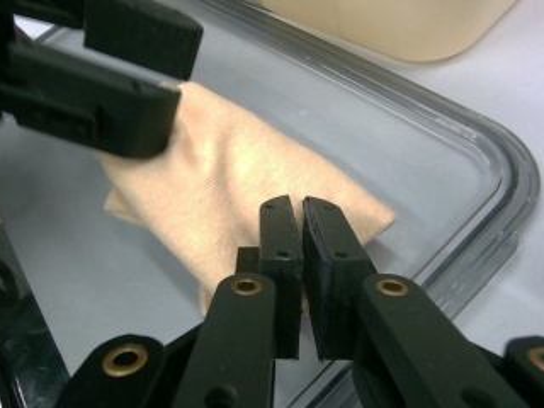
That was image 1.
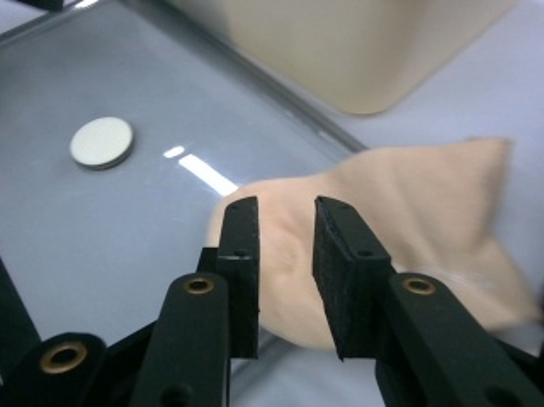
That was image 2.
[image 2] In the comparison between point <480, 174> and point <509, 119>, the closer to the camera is point <480, 174>.
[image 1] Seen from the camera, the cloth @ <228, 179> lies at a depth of 9.6 centimetres.
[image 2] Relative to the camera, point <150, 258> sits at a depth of 16.8 centimetres.
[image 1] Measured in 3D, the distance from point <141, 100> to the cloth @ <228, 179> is 2.8 centimetres.
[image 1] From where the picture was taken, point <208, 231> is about 9.3 centimetres away.
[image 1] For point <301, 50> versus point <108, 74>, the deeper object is point <301, 50>.
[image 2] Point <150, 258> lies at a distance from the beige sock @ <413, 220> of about 11.4 centimetres.
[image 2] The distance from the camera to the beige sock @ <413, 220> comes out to 14.1 centimetres.
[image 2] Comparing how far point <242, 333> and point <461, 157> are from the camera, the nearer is point <242, 333>.
